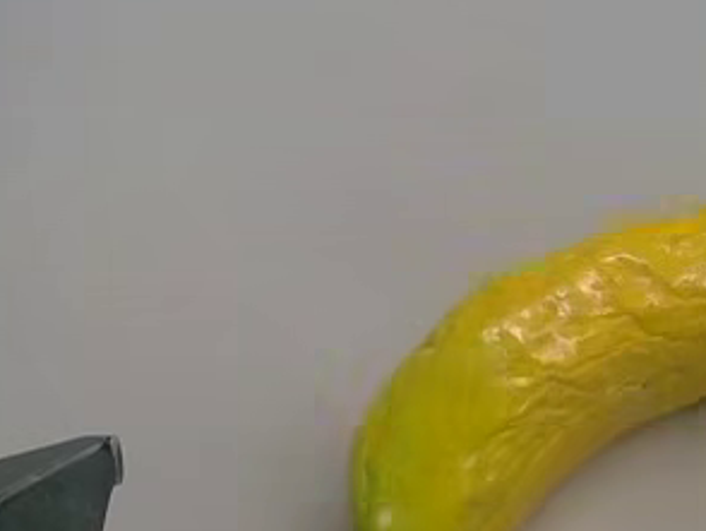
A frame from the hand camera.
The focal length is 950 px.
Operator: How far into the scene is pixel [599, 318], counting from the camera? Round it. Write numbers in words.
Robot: thirteen centimetres
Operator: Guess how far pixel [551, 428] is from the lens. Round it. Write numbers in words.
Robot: thirteen centimetres
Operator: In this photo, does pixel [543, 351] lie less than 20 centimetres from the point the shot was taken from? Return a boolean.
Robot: true
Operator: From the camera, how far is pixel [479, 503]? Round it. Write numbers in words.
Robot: twelve centimetres
